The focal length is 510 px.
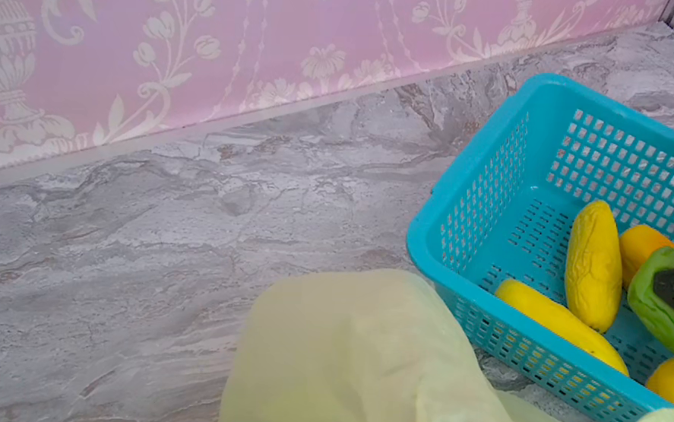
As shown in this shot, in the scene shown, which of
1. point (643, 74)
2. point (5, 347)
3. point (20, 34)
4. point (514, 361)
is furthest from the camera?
point (643, 74)

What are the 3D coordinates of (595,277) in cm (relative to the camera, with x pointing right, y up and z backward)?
(21.7, -5.1, -39.3)

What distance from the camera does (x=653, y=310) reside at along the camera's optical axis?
362 mm

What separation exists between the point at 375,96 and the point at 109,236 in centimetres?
30.0

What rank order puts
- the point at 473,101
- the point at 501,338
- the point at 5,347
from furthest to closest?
the point at 473,101, the point at 5,347, the point at 501,338

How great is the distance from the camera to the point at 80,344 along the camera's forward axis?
0.420 metres

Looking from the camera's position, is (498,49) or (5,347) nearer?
(5,347)

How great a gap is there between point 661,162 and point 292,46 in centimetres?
38.6

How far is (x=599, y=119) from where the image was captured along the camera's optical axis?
449mm

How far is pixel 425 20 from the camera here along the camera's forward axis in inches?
24.11

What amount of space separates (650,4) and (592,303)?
59.7cm

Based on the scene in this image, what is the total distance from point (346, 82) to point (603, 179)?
31.2 centimetres

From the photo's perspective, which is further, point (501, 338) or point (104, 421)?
point (104, 421)

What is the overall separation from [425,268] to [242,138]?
0.292m

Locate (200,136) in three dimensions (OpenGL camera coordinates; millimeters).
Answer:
(-127, 66, -561)

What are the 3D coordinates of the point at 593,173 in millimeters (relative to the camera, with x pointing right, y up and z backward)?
(255, 36, -472)

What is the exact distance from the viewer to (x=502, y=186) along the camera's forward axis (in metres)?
0.453

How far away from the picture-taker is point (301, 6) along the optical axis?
1.802 feet

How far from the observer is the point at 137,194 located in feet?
1.682

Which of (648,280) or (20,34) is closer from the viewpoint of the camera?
(648,280)

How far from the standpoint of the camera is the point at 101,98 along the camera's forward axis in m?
0.543

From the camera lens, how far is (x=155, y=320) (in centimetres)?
43.1

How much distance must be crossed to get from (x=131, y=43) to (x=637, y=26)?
0.674m
